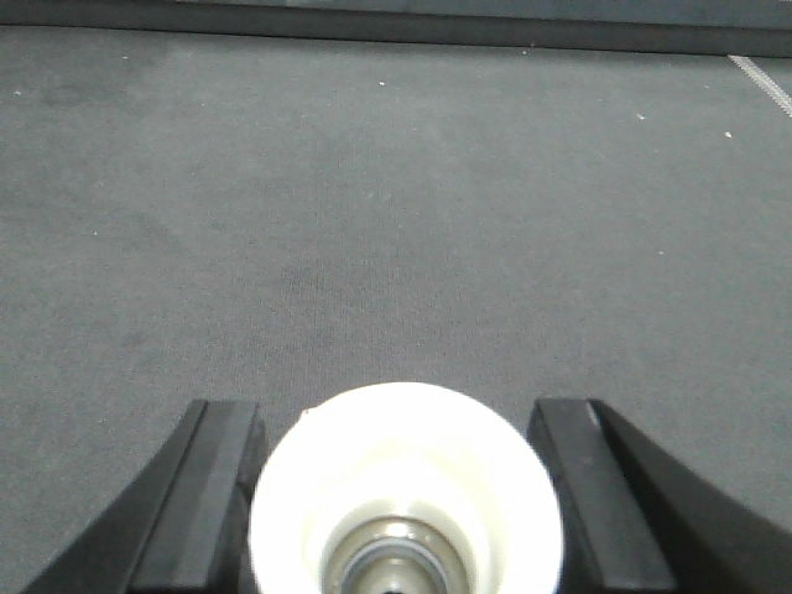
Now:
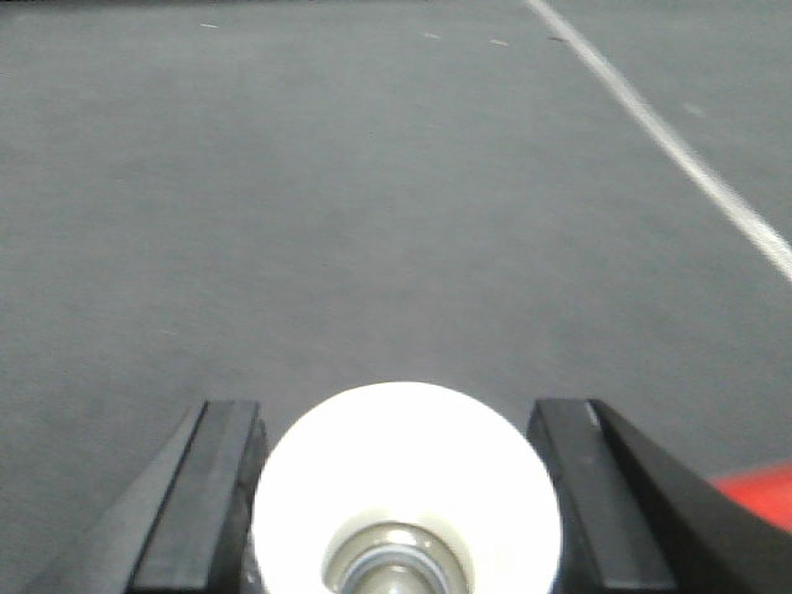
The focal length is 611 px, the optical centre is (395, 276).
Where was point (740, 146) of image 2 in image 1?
out of view
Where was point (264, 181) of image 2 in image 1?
[404, 310]
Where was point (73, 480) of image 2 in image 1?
out of view
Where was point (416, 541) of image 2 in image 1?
moved
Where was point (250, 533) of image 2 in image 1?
moved
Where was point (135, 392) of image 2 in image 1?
out of view
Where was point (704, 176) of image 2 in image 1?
out of view
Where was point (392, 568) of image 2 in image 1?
moved
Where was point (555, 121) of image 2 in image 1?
[777, 256]
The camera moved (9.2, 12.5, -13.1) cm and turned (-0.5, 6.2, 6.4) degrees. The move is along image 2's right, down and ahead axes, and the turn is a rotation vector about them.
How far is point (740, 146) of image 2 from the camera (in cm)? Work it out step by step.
Same point in image 1: out of view, so can't triangulate
Estimated depth ≈ 69.9 cm
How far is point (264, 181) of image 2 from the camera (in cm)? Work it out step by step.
Same point in image 1: (404, 310)
Lens distortion: small
Corrected for the turn = (404, 310) rotated by (0.5, -6.2, -6.4) degrees = (341, 307)
Disparity in y = 307 − 181 = 126 px
Pixels from centre = 307 − 276 = 31 px
Depth = (focal length × move down − pixels from centre × move ahead) / disparity = (611 × 12.5 − 31 × (-13.1)) / 126 = (7637.5 − (-406.1)) / 126 = 8043.6 / 126 = 63.8 cm
